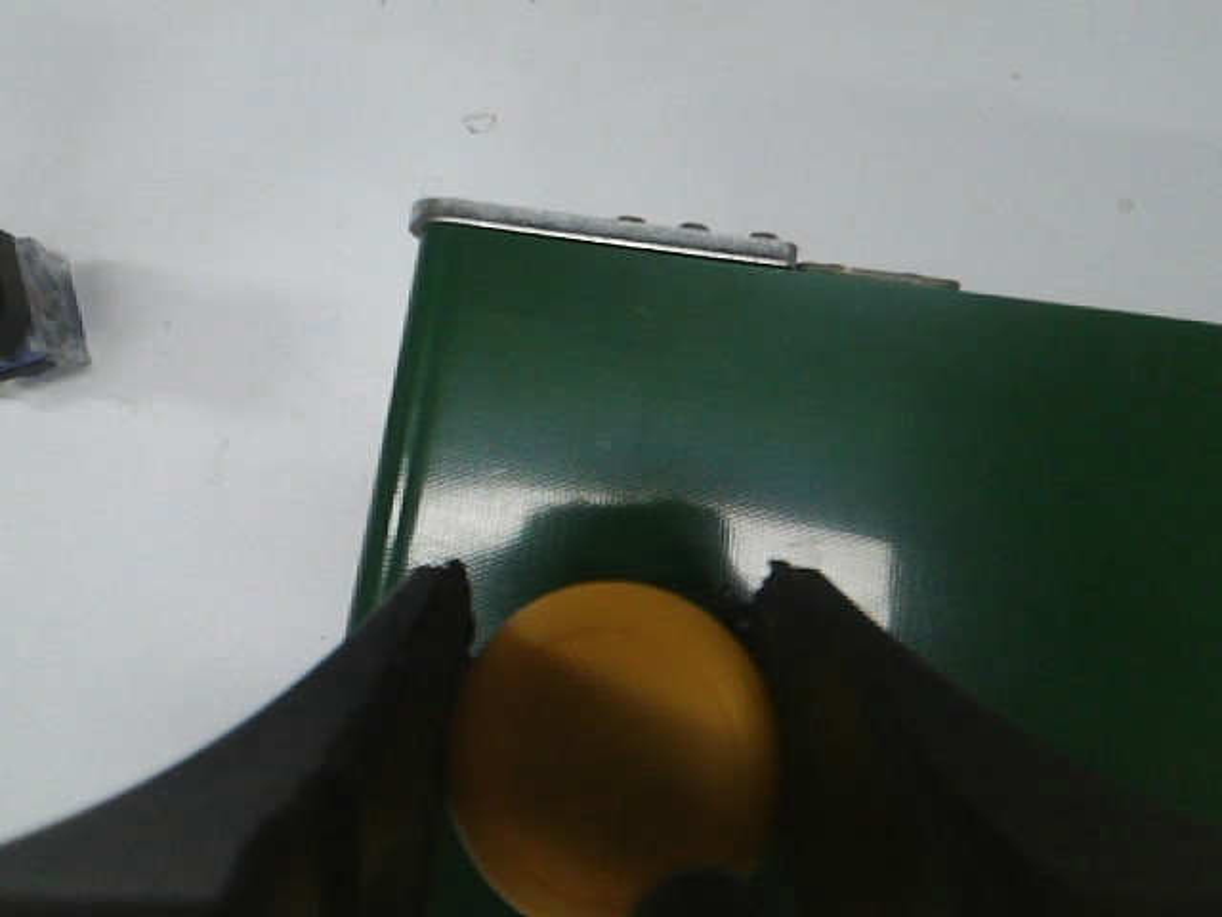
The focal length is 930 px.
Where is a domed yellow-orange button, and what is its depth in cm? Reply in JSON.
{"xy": [613, 746], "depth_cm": 11.0}
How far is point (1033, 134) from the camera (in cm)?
26.3
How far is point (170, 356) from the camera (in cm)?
26.3
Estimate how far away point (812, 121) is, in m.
0.267
